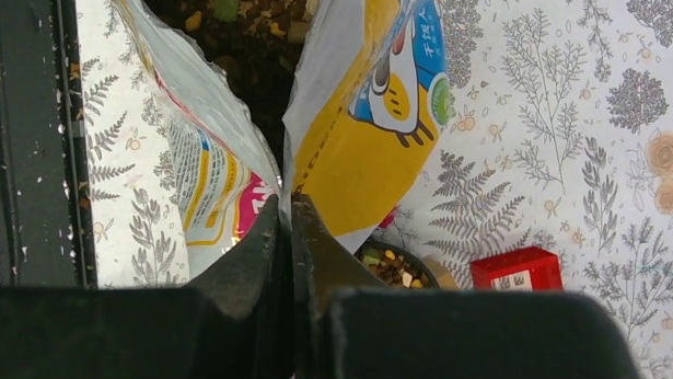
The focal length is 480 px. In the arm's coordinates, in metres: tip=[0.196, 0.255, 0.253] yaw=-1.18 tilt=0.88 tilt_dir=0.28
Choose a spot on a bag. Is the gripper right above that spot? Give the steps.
Bag: at (367, 116)
Spot straight below the gripper: (253, 166)
Error right in the picture ≈ 0.036 m
Error up in the picture ≈ 0.029 m
Picture right, in the arm's axes = (cos(yaw), sin(yaw)) = (cos(-1.18), sin(-1.18)) = (0.381, -0.925)
Picture up, in the arm's axes = (-sin(yaw), cos(yaw)) = (0.925, 0.381)
Move = error right × picture right + error up × picture up = 0.036 × (0.381, -0.925) + 0.029 × (0.925, 0.381) = (0.041, -0.022) m
Goal = tip + move = (0.196, 0.255) + (0.041, -0.022) = (0.237, 0.233) m
Length of the move = √(0.041² + (-0.022)²) = 0.047 m
Lined up (within 0.02 m)? 0.047 ≥ 0.02, so no
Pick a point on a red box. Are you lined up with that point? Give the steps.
Red box: at (524, 270)
Spot straight below the gripper: (253, 166)
Error right in the picture ≈ 0.226 m
Error up in the picture ≈ -0.089 m
Picture right, in the arm's axes = (cos(yaw), sin(yaw)) = (cos(-1.18), sin(-1.18)) = (0.381, -0.925)
Picture up, in the arm's axes = (-sin(yaw), cos(yaw)) = (0.925, 0.381)
Move = error right × picture right + error up × picture up = 0.226 × (0.381, -0.925) + (-0.089) × (0.925, 0.381) = (0.004, -0.243) m
Goal = tip + move = (0.196, 0.255) + (0.004, -0.243) = (0.200, 0.012) m
Length of the move = √(0.004² + (-0.243)²) = 0.243 m
Lined up (within 0.02 m)? 0.243 ≥ 0.02, so no
